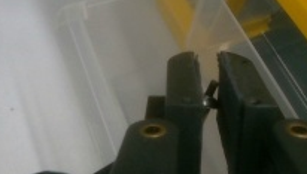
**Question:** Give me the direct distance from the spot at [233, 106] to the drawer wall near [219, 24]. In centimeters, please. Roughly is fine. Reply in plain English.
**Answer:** The distance is about 9 centimeters.

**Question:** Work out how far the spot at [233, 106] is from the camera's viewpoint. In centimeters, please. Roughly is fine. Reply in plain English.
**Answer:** Its depth is about 8 centimeters.

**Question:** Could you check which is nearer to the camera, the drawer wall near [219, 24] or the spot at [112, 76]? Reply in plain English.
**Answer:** The nearer one is the drawer wall near [219, 24].

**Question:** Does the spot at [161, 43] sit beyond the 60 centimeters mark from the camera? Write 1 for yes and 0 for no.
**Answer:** 0

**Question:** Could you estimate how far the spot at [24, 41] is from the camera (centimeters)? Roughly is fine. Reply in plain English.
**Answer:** Around 25 centimeters.

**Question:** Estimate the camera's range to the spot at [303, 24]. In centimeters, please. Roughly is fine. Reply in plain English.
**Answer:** About 14 centimeters.

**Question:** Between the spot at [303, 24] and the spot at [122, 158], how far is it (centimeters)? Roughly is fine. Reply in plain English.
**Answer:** Around 11 centimeters, point to point.

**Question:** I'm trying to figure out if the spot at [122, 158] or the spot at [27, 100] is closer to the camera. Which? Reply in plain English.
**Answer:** The nearer one is the spot at [122, 158].

